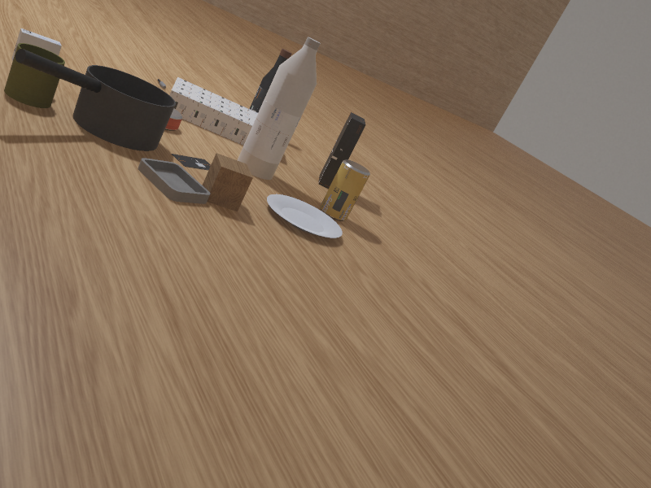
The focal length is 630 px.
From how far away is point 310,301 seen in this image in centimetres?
95.7

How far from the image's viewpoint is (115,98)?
1.126 metres

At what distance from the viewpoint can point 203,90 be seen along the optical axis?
1640mm

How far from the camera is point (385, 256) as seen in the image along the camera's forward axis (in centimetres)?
131.1

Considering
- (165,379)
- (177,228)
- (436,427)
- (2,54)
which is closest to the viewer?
(165,379)

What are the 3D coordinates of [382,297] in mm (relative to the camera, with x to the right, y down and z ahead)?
(100, 93, 1106)

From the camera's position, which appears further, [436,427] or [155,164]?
[155,164]

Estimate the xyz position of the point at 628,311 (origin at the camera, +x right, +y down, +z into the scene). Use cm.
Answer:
(92.2, 20.7, 192.2)

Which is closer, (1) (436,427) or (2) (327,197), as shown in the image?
(1) (436,427)

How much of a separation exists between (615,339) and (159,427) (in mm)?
1326

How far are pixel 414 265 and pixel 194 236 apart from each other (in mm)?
547

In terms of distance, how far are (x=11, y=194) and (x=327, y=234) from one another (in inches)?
22.79

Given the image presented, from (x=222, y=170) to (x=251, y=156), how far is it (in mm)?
281

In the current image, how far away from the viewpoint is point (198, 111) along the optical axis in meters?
1.519

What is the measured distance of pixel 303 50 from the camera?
132.1cm

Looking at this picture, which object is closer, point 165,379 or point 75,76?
point 165,379

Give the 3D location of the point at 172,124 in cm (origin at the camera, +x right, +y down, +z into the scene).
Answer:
(-33.4, -26.1, 138.3)

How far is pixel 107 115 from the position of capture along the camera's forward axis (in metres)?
1.138

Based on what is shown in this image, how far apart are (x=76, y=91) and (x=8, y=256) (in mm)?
736

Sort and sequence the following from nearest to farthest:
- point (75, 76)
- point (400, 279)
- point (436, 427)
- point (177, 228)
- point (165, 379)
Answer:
1. point (165, 379)
2. point (436, 427)
3. point (177, 228)
4. point (75, 76)
5. point (400, 279)

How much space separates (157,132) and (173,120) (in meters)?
0.185

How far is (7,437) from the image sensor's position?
49.0 cm

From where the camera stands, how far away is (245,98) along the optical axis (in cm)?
210.8
